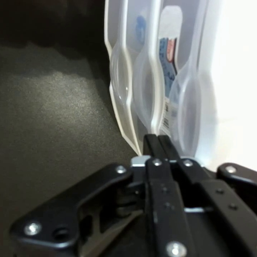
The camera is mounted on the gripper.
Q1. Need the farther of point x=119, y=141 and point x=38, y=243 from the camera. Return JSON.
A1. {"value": "point x=119, y=141"}

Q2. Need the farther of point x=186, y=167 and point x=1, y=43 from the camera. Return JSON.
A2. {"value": "point x=1, y=43"}

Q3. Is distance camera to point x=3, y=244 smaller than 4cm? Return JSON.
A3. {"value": false}

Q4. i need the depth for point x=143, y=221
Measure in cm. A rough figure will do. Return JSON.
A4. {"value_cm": 9}

